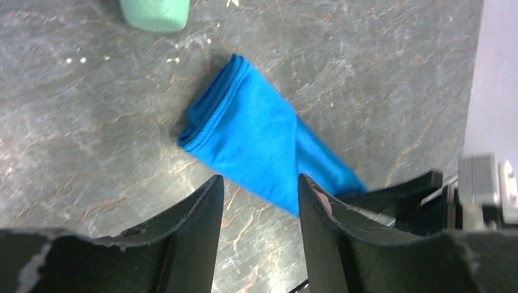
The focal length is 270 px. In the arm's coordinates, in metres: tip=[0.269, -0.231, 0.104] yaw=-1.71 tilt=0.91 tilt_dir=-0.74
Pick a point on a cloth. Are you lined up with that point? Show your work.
Cloth: pixel (247, 135)
Spot straight below the gripper: (203, 157)
Gap right in the image ≈ 0.038 m
Gap up in the image ≈ 0.015 m
Image right, in the arm's axes = (cos(yaw), sin(yaw)) = (cos(-1.71), sin(-1.71)) = (-0.139, -0.990)
Image up, in the arm's axes = (-sin(yaw), cos(yaw)) = (0.990, -0.139)
Move = gap right × image right + gap up × image up = 0.038 × (-0.139, -0.990) + 0.015 × (0.990, -0.139) = (0.010, -0.040) m
Target = tip + move = (0.269, -0.231) + (0.010, -0.040) = (0.279, -0.271) m
Length of the move = √(0.010² + (-0.040)²) = 0.041 m
Lined up (within 0.02 m)? 0.041 ≥ 0.02, so no
